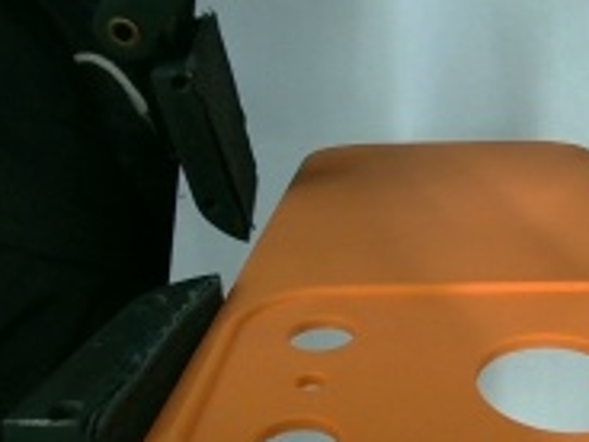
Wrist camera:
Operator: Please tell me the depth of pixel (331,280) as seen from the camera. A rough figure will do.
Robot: Somewhere near 0.09 meters.
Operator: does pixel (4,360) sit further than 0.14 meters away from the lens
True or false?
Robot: True.
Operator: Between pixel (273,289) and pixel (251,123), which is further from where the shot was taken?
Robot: I'd go with pixel (251,123).
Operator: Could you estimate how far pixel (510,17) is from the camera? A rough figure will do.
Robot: Pixel (510,17) sits about 0.24 meters away.
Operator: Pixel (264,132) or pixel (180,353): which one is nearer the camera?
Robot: It's pixel (180,353).
